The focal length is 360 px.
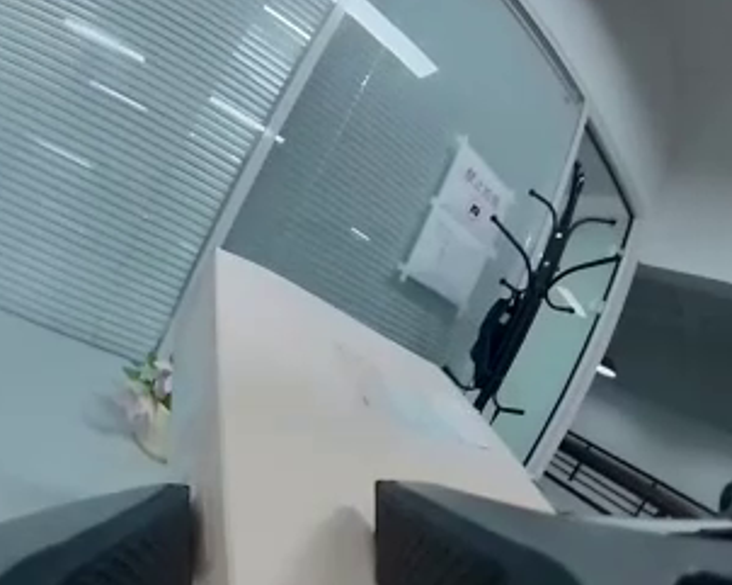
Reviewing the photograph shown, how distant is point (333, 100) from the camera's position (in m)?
0.856

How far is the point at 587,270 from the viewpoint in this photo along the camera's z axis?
70.49 inches

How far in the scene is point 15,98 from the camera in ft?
1.519

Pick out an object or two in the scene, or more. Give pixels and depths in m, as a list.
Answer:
- folder (287, 503): 0.093 m

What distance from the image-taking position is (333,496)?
103 mm

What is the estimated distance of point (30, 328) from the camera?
21.22 inches

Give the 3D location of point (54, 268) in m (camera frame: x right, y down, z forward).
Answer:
(-0.639, -0.055, 0.581)

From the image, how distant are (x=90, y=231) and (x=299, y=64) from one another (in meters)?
0.620

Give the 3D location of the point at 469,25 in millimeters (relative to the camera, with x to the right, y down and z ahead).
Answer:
(365, -842, 1041)

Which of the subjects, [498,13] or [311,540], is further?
[498,13]

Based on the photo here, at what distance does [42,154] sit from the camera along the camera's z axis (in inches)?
20.55

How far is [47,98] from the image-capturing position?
501 millimetres

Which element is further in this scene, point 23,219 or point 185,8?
point 185,8

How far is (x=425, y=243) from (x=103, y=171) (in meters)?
0.865

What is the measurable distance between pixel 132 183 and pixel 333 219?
49.1 centimetres

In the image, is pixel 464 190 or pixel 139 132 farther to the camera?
pixel 464 190

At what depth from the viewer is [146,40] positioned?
588 mm

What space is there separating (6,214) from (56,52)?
0.359 m
